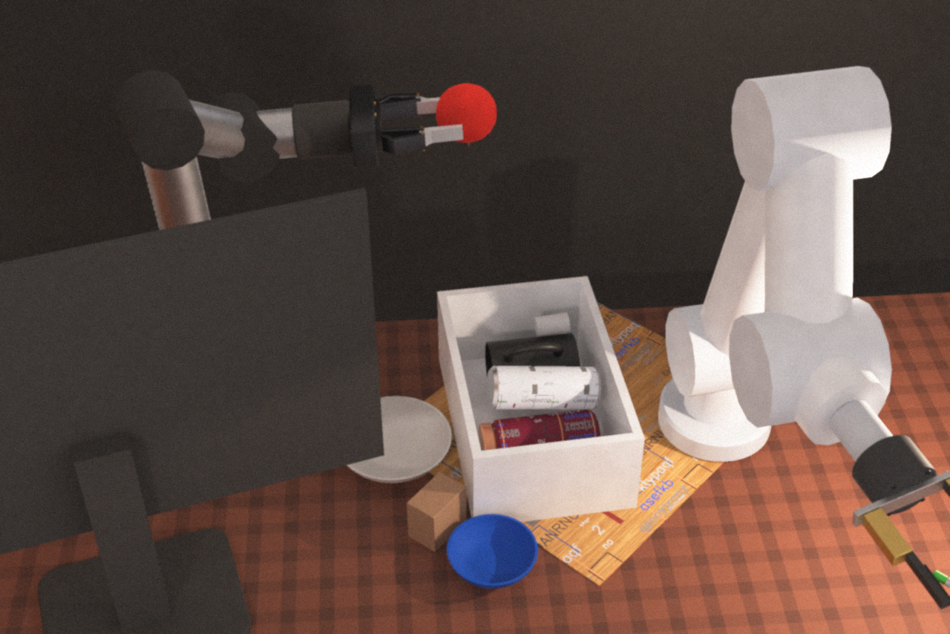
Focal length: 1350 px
The cylinder @ (551, 324) is at a depth of 1.74 metres.
The surface at (861, 180) has a depth from the camera of 2.23 metres.
The bowl @ (407, 441) is at a depth of 1.71 metres.
The surface at (559, 225) appears at a camera distance of 2.24 metres.
In this image, the depth of the surface at (186, 627) is roughly 1.49 metres.
The box @ (436, 511) lies at roughly 1.55 metres from the camera.
